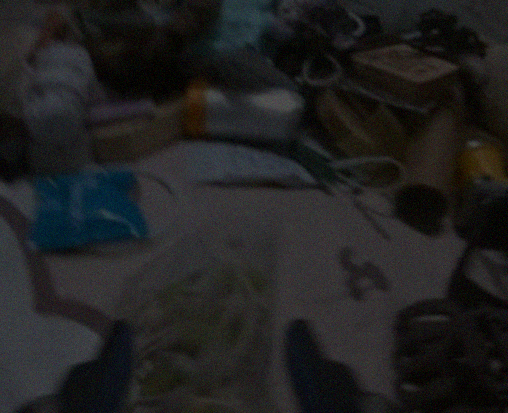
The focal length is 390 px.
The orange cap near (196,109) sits 11 inches from the camera.
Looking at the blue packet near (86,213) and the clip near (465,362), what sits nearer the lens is the clip.
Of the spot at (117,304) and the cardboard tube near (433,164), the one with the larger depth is the cardboard tube near (433,164).
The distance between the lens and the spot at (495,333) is 6 inches.
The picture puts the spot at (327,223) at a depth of 9 inches.
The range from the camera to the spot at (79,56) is 10 inches.
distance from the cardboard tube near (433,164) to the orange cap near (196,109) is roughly 7 inches
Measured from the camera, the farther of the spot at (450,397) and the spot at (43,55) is the spot at (43,55).
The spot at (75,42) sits 11 inches from the camera.
